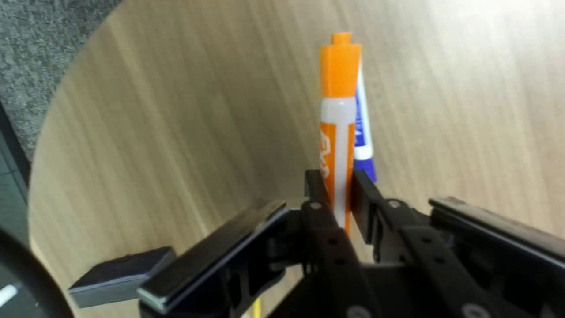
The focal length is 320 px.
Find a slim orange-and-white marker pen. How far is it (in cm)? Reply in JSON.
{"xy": [340, 53], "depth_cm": 13.9}
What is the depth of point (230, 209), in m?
0.35
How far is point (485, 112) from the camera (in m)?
0.26
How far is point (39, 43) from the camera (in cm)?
113.0
